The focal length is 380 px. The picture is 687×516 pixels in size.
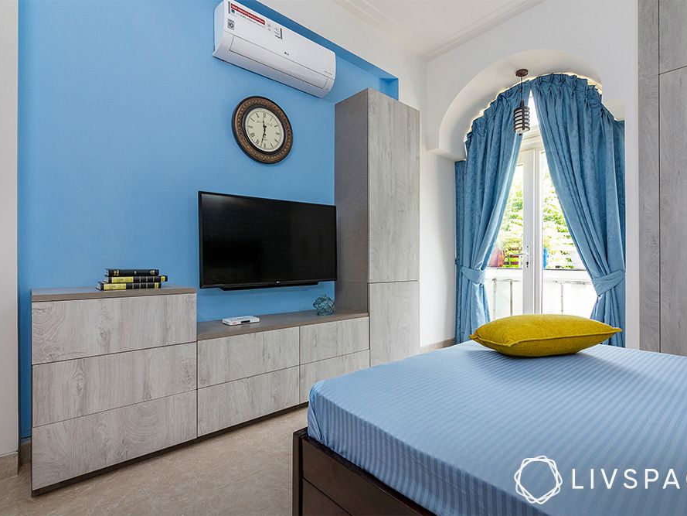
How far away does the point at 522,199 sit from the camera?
394cm

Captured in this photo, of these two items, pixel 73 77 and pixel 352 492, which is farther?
pixel 73 77

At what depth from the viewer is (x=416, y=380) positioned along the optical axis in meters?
1.30

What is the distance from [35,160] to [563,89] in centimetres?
401

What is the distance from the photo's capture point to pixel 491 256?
13.9ft

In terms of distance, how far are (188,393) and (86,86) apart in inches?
71.4

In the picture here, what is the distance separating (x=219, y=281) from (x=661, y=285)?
2822mm

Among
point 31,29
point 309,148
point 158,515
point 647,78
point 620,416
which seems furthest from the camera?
point 309,148

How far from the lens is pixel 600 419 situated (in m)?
0.97

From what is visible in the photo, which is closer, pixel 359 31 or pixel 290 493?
pixel 290 493

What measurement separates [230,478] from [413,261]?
2.30m

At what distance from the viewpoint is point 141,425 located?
77.0 inches

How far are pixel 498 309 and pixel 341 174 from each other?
2.33 meters

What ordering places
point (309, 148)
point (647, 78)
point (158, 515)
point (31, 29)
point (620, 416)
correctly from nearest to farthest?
point (620, 416) → point (158, 515) → point (31, 29) → point (647, 78) → point (309, 148)

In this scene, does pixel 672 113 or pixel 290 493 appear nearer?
pixel 290 493

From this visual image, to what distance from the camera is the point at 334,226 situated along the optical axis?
3.19 metres

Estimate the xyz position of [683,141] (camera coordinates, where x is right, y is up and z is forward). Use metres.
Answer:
(2.07, 0.71, 2.27)

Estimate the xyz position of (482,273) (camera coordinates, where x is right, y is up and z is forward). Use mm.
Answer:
(1506, -166, 4081)

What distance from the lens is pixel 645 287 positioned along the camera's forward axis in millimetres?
2430

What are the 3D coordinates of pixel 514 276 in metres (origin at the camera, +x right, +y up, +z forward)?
(1.83, -0.20, 4.03)

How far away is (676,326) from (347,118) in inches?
110

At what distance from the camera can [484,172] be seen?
4046 millimetres

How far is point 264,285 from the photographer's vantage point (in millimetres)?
2726
